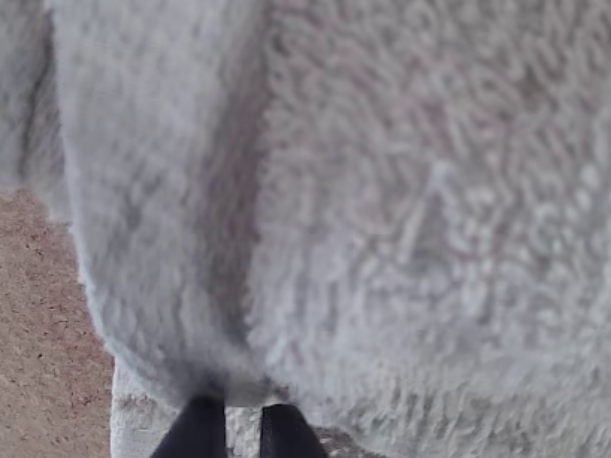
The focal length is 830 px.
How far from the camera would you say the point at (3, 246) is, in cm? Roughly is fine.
14cm from the camera.
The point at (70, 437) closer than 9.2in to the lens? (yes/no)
yes
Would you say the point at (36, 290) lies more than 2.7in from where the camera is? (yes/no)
yes
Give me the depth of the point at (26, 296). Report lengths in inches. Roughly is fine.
Roughly 5in.
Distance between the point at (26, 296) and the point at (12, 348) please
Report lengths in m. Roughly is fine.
About 0.01m, straight-line.
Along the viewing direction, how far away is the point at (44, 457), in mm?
144mm or so.
